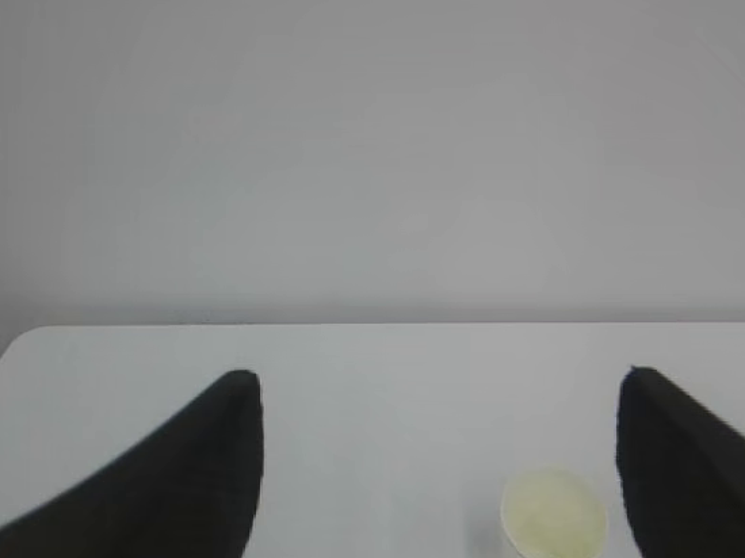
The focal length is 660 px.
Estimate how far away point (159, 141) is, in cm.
57.2
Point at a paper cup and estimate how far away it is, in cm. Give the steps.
Location: (554, 519)
Edges: (501, 529), (606, 529)
Span in pixels = 606 - 501 = 105 px
Actual span ~ 6.5 cm
Distance = focal length * actual span / span in pixels = 660 * 6.5 / 105 = 40.9 cm
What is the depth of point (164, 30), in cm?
50.9
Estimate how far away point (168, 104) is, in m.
0.551
